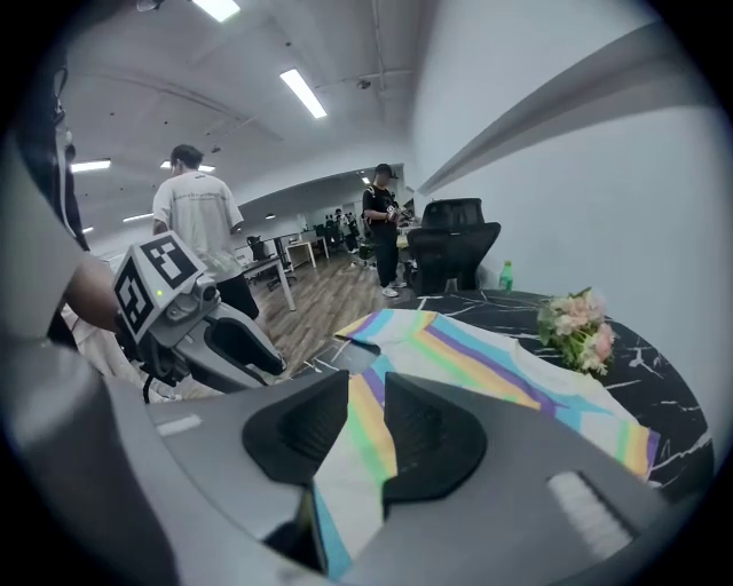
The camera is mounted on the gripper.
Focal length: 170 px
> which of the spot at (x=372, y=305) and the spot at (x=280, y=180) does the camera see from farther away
spot at (x=280, y=180)
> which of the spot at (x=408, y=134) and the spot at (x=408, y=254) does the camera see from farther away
spot at (x=408, y=134)
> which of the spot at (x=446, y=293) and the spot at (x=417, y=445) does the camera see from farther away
spot at (x=446, y=293)
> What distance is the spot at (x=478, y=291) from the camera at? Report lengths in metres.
0.48
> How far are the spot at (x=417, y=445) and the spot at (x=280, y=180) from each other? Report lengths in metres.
4.78
